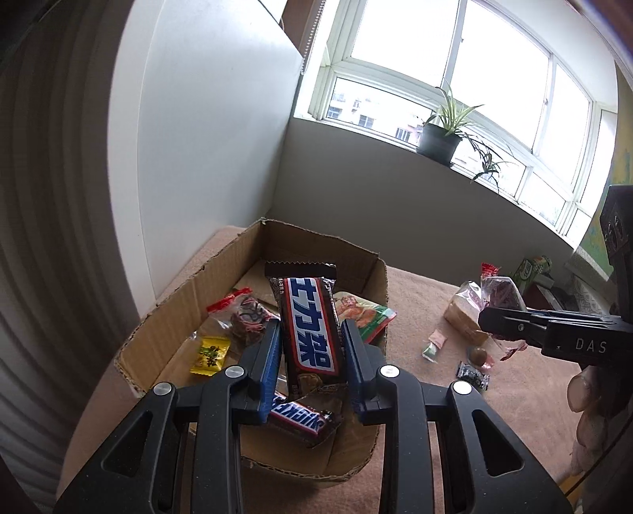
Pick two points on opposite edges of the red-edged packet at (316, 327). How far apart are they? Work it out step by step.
True size ≈ 2.7 cm
Edge pixels: (282, 331), (339, 326)
Size in pixels = √((339 - 282)² + (331 - 326)²) = 57 px
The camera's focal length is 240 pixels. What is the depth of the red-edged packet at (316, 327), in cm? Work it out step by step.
Distance from the camera = focal length × true size / size in pixels = 240 × 2.7 / 57 = 11.4 cm
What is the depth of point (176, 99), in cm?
17.0
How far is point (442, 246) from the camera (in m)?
0.825
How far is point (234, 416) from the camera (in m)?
0.064
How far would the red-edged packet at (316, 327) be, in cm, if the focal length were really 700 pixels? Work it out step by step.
Distance from the camera = focal length × true size / size in pixels = 700 × 2.7 / 57 = 33.2 cm
